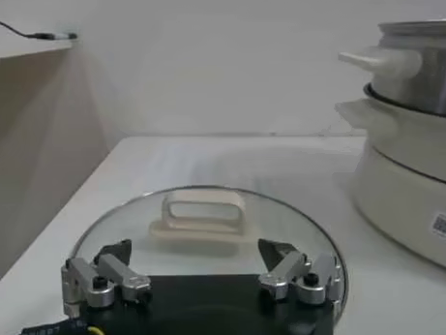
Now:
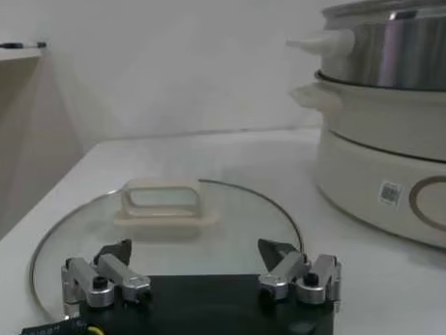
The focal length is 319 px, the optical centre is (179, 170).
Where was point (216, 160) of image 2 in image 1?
[246, 166]
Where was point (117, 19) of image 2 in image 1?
[151, 15]
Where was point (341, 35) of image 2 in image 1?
[405, 57]
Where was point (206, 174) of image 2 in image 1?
[238, 183]
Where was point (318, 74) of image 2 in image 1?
[368, 89]
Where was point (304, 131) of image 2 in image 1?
[335, 140]
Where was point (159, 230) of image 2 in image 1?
[195, 243]
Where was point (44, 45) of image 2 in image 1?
[75, 37]
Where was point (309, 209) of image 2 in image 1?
[348, 230]
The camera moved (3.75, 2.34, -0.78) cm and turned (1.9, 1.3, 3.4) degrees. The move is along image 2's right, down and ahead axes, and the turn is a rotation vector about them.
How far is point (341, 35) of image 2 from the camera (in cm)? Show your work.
Same point in image 1: (405, 57)
Lens distortion: small
With the camera's turn undone = (405, 57) rotated by (-1.9, -1.3, -3.4) degrees = (385, 58)
Parallax in x = 385 - 341 = 44 px
Pixels from centre = 385 - 179 = 206 px
Depth = (focal length * move right - pixels from centre * move ahead) / parallax = (319 * 3.75 - 206 * (-0.78)) / 44 = (1196.25 - (-160.68)) / 44 = 1356.93 / 44 = 30.8 cm
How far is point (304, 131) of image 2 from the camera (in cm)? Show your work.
Same point in image 1: (335, 140)
Lens distortion: small
With the camera's turn undone = (335, 140) rotated by (-1.9, -1.3, -3.4) degrees = (324, 142)
Parallax in x = 324 - 304 = 20 px
Pixels from centre = 324 - 179 = 145 px
Depth = (focal length * move right - pixels from centre * move ahead) / parallax = (319 * 3.75 - 145 * (-0.78)) / 20 = (1196.25 - (-113.1)) / 20 = 1309.35 / 20 = 65.5 cm
